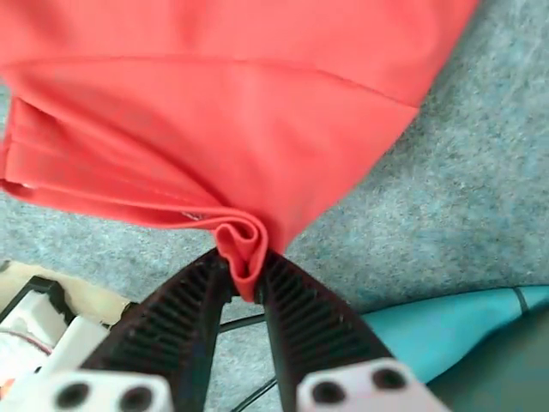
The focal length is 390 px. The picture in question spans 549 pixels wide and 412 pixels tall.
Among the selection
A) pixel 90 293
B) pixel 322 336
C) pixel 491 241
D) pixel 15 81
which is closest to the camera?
pixel 322 336

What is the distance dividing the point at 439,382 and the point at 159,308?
0.151 metres

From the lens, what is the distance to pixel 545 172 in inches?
6.17

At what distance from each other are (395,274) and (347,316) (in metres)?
0.100

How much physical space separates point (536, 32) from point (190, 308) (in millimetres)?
146

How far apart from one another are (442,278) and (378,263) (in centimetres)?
3.1

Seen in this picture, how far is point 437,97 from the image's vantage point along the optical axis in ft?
0.486

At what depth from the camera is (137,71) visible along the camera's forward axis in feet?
0.478

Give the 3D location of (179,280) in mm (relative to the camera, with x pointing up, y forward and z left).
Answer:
(-22, 110, 25)

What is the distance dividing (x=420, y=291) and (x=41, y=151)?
0.175 meters

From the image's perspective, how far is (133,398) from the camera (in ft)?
0.239

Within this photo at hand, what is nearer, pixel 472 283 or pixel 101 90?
pixel 101 90

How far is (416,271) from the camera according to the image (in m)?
0.186

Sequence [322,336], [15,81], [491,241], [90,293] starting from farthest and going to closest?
[90,293], [491,241], [15,81], [322,336]

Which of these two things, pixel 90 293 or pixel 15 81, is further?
pixel 90 293

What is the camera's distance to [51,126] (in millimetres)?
145

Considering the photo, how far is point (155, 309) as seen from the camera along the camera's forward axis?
0.098 metres

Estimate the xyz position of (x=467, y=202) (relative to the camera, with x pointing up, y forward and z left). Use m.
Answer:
(-0.001, 0.167, -0.084)

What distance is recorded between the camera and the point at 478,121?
0.151 metres

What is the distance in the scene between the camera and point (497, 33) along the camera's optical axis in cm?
13.6

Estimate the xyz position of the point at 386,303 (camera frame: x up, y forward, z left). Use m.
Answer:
(-0.052, 0.197, -0.059)

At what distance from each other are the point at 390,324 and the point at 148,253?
0.123 meters
